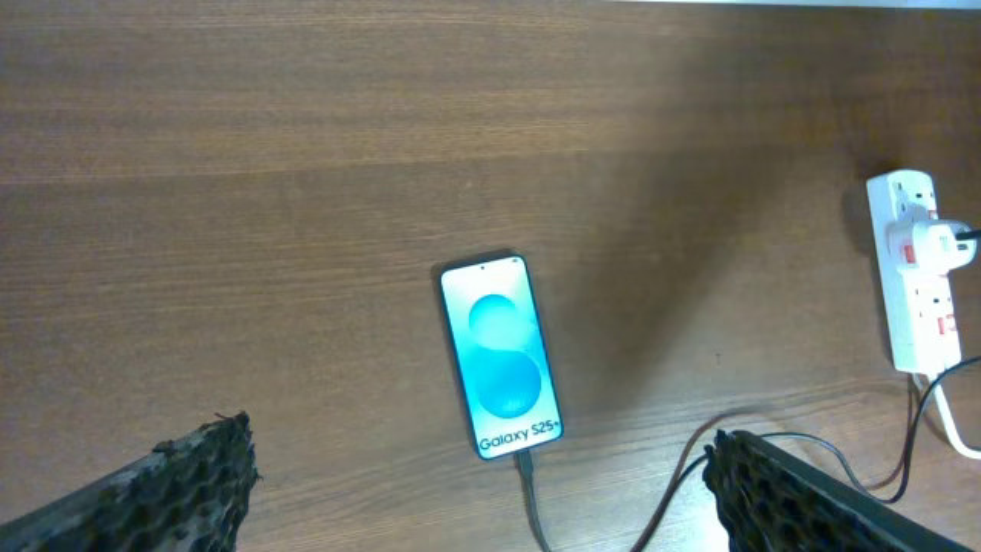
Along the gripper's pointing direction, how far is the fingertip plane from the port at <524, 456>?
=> Around 0.236 m forward.
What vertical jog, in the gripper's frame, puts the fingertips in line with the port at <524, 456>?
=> Move 0.244 m down.
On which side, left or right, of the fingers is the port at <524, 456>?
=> Easy: right.
